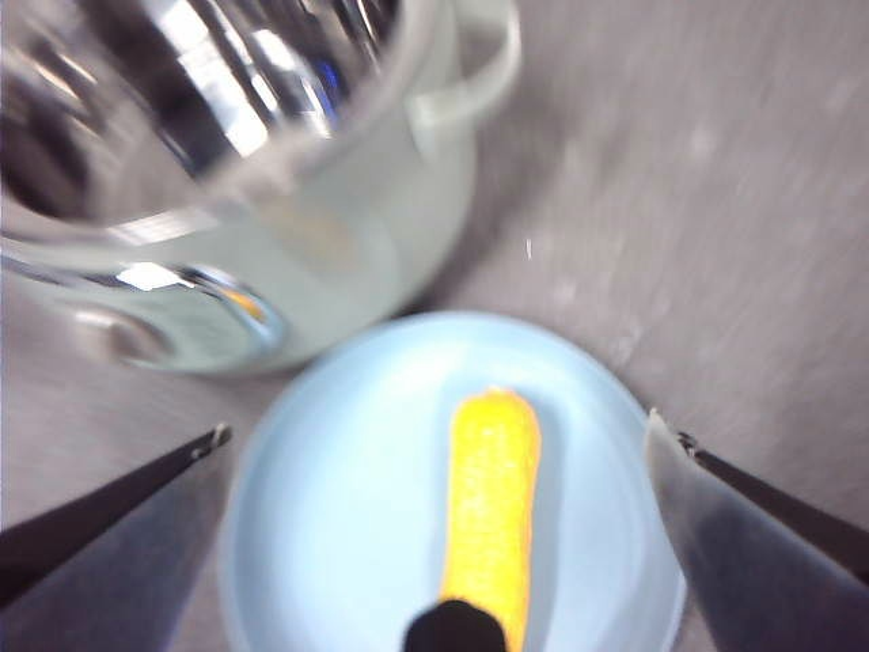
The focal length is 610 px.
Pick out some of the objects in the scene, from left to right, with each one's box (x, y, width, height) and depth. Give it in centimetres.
1. metal pot: [1, 0, 519, 372]; 36.7 cm
2. light blue plate: [221, 312, 463, 340]; 28.6 cm
3. yellow corn cob: [441, 390, 99, 262]; 26.1 cm

